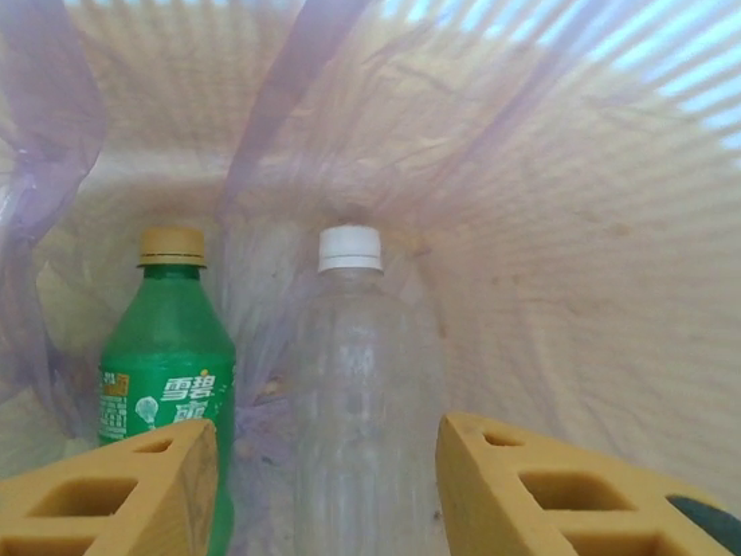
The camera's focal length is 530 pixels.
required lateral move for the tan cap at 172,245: left
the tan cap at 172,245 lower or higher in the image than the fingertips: higher
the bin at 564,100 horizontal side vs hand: right
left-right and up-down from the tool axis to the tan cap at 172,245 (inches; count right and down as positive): [-3, 1]
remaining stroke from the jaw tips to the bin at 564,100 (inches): 2
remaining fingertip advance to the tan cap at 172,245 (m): 0.14
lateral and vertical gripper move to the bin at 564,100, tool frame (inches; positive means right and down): [2, -2]
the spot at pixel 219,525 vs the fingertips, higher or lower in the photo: lower
